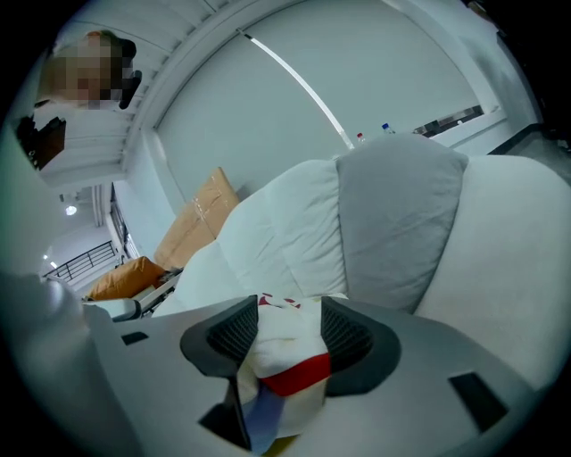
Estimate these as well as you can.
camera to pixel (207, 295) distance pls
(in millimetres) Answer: About 358 mm.
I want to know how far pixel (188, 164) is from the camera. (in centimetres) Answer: About 134 cm.
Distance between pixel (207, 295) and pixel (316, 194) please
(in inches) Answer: About 17 in.
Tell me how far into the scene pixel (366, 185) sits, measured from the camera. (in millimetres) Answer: About 201 mm.
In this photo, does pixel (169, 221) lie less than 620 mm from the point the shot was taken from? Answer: No.
